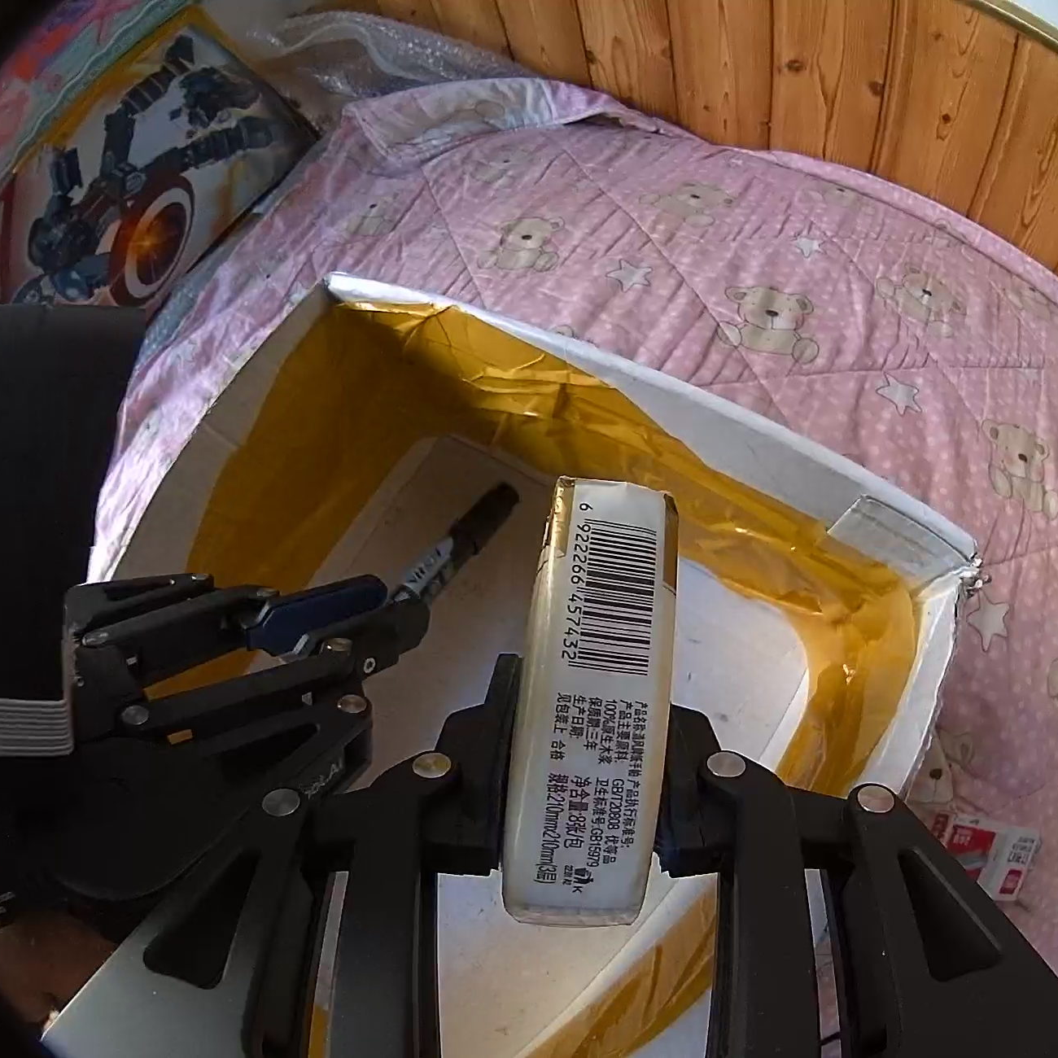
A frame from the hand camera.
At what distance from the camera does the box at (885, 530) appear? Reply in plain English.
Maybe 3.9 inches.
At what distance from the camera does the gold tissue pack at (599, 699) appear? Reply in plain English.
Maybe 3.1 inches.
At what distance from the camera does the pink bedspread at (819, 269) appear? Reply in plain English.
Maybe 10.4 inches.
